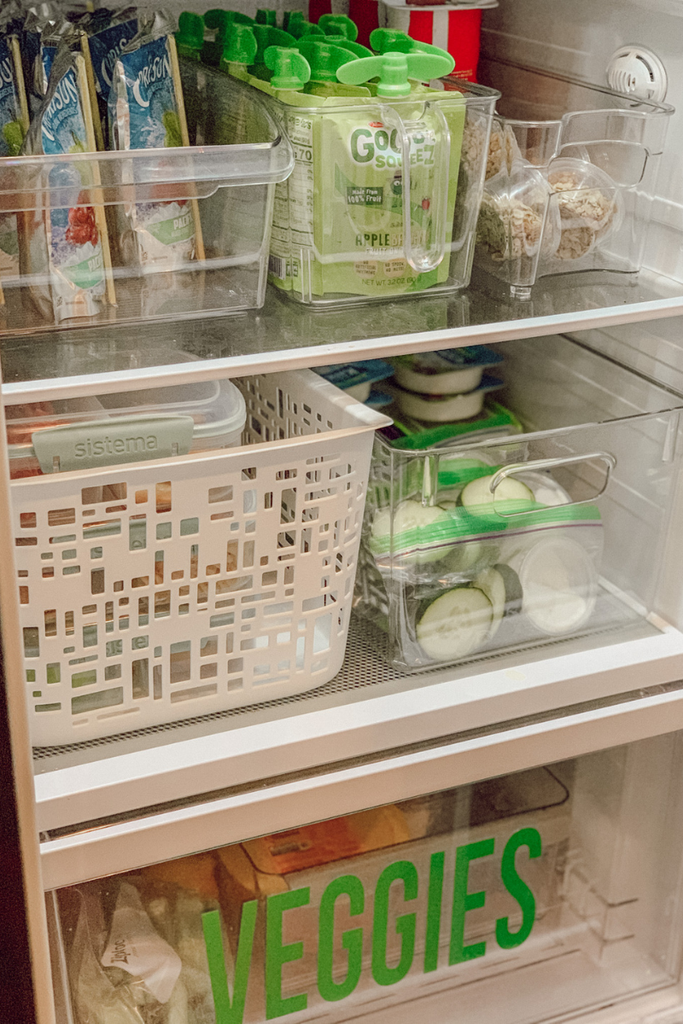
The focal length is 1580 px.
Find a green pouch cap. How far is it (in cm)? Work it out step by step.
Position in the image: (394, 71)
Edge pixels: (337, 77), (451, 66)
Size in pixels = √((451 − 337)² + (77 − 66)²) = 115 px
Real size ≈ 6.0 cm
Depth = focal length × real size ÷ size in pixels = 1580 × 6.0 ÷ 115 = 82.4 cm
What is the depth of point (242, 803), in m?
0.840
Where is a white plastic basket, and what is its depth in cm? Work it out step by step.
Position in the image: (194, 570)
Edge pixels: (27, 693), (384, 423)
Size in pixels = √((384 − 27)² + (693 − 423)²) = 448 px
Real size ≈ 24.0 cm
Depth = focal length × real size ÷ size in pixels = 1580 × 24.0 ÷ 448 = 84.6 cm
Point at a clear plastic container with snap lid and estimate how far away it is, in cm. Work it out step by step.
Position in the image: (123, 427)
Edge pixels: (8, 444), (244, 410)
Size in pixels = √((244 − 8)² + (444 − 410)²) = 238 px
Real size ≈ 12.3 cm
Depth = focal length × real size ÷ size in pixels = 1580 × 12.3 ÷ 238 = 81.7 cm
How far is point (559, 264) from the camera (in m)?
0.908
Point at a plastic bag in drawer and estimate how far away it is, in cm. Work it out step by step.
Position in the image: (479, 564)
Edge pixels: (360, 590), (602, 538)
Size in pixels = √((602 − 360)² + (590 − 538)²) = 248 px
Real size ≈ 14.5 cm
Depth = focal length × real size ÷ size in pixels = 1580 × 14.5 ÷ 248 = 92.4 cm
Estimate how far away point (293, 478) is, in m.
0.842
